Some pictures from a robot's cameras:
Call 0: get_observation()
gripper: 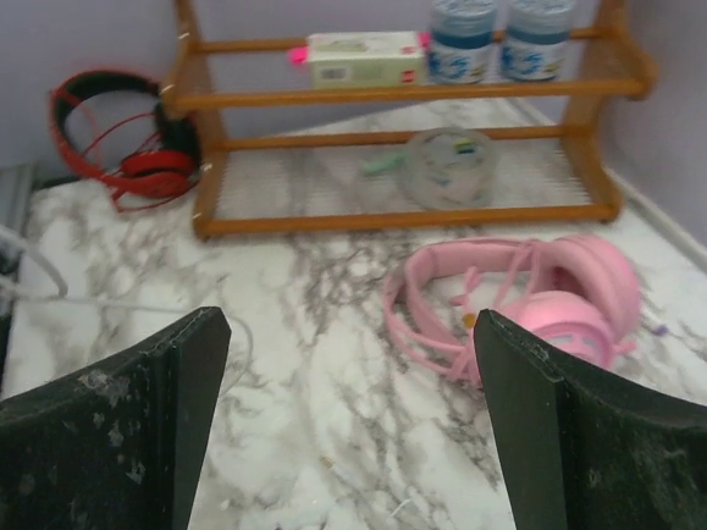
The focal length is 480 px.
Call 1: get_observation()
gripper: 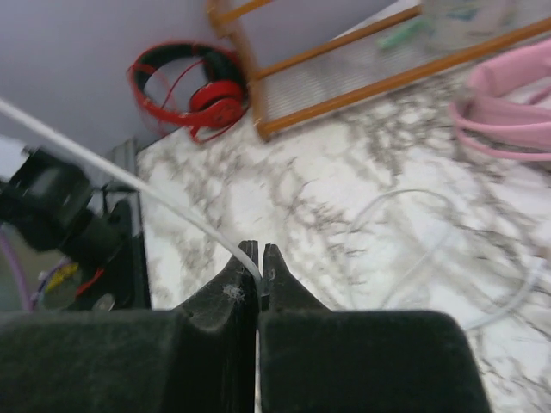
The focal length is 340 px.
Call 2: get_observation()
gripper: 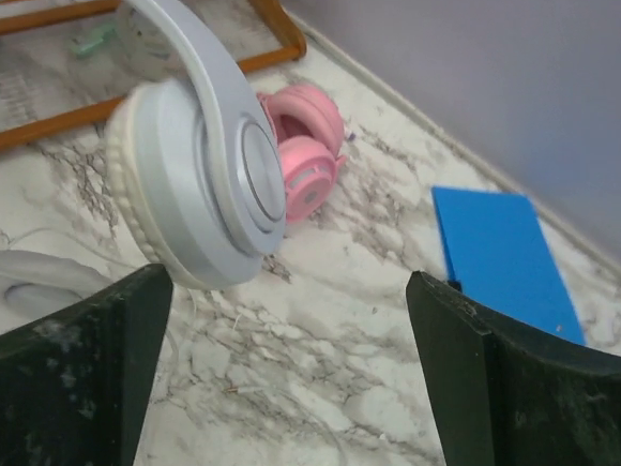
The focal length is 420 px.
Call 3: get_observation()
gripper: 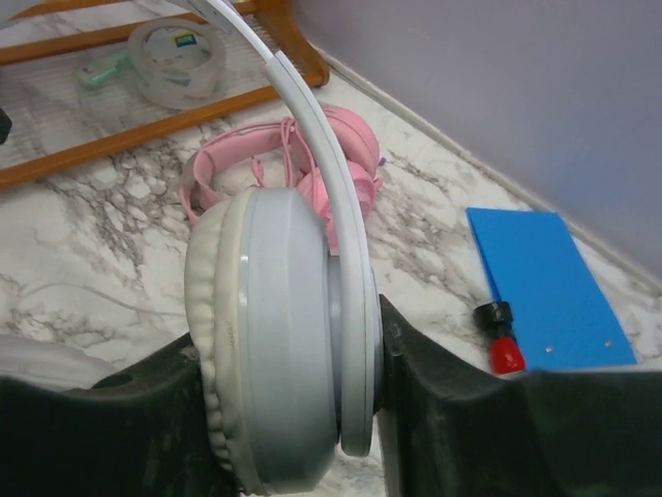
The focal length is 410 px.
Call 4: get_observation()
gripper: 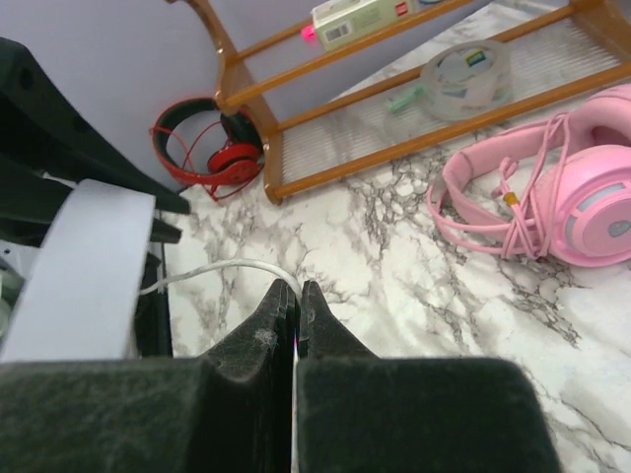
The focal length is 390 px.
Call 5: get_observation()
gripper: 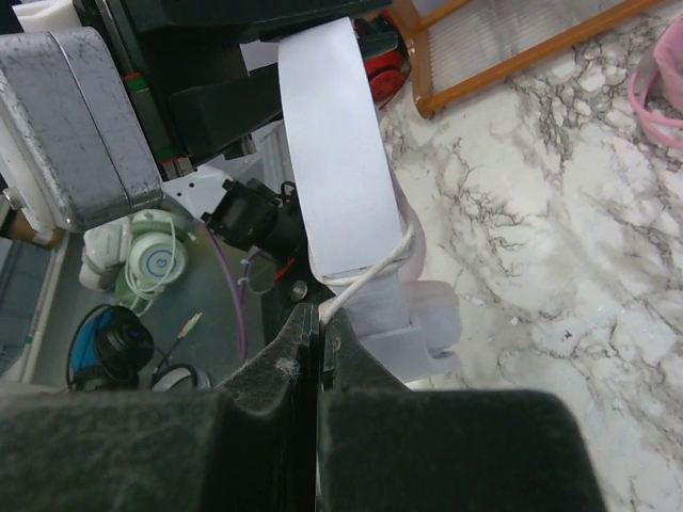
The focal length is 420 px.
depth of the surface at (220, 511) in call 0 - 15 in
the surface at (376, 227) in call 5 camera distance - 5 in
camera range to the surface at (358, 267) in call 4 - 18 in
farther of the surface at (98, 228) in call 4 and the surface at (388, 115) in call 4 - the surface at (388, 115) in call 4
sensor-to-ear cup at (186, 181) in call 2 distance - 6 in
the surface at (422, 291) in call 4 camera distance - 16 in
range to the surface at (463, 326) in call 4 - 14 in
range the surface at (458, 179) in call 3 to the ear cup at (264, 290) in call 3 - 21 in
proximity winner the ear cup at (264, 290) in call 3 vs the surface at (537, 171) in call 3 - the ear cup at (264, 290) in call 3
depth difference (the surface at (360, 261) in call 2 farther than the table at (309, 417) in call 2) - 3 in
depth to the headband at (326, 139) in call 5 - 6 in
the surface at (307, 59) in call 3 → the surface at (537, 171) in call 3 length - 15 in
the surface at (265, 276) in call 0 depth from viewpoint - 21 in
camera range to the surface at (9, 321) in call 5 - 72 in
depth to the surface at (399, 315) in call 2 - 20 in
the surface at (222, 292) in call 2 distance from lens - 18 in
